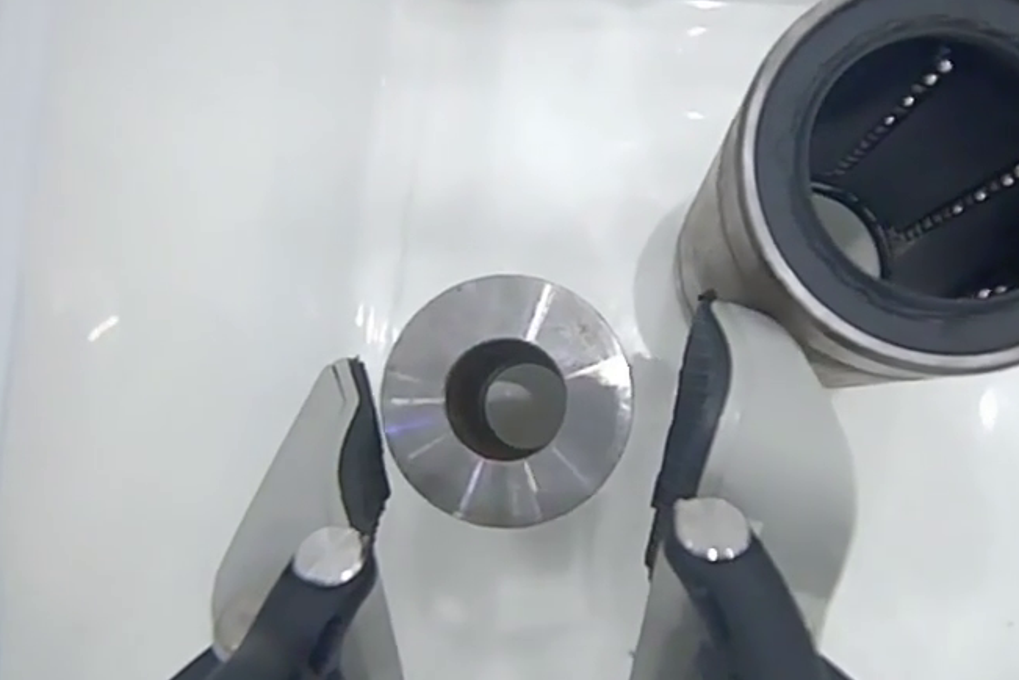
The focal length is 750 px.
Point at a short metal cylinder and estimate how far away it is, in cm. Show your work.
Pixel: (506, 392)
Edges: (379, 401), (633, 401)
Apparent size = 633 - 379 = 254 px
Real size ≈ 3.7 cm
Depth = focal length * real size / apparent size = 750 * 3.7 / 254 = 10.9 cm
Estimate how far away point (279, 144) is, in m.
0.15
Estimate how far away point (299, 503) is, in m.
0.10
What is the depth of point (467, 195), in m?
0.17
